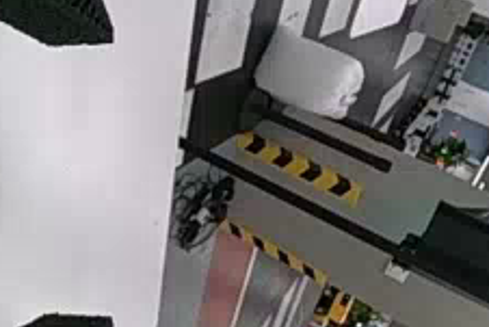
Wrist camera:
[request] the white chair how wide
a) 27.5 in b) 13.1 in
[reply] b
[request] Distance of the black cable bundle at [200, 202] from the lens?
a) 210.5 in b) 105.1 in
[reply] b
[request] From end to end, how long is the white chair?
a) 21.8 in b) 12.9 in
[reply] a
